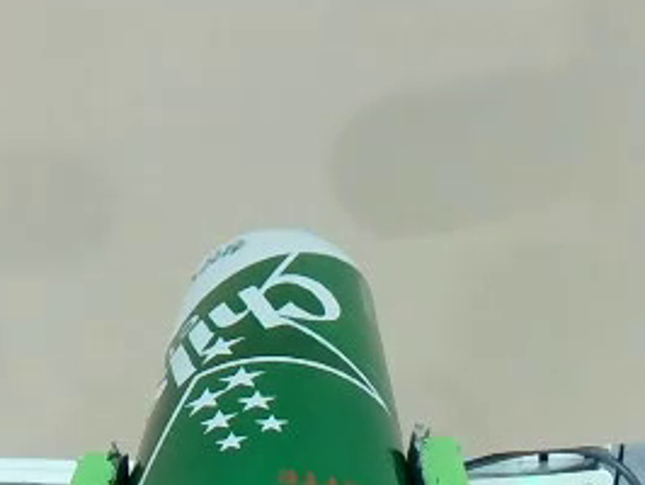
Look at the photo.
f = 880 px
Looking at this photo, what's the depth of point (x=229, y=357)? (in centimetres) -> Around 14.7 centimetres
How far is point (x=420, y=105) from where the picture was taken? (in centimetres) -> Around 31.9 centimetres
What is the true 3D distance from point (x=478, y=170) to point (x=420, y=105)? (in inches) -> Around 1.3 inches
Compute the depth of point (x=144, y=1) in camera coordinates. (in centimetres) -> Around 31.3 centimetres
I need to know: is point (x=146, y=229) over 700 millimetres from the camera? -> No
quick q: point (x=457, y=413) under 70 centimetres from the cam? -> Yes
